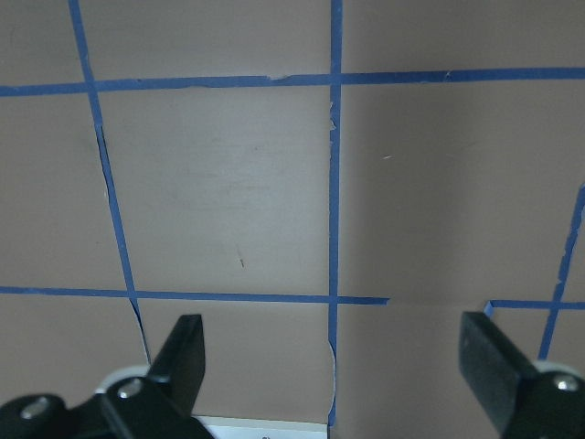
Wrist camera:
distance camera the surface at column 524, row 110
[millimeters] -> Around 388 mm.
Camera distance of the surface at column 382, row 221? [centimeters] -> Around 44.2 cm.
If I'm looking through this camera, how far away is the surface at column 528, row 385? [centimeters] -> Around 10.4 cm.
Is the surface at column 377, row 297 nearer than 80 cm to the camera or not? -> Yep.
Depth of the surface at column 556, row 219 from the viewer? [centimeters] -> Around 42.4 cm.
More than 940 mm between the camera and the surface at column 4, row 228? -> Nope.
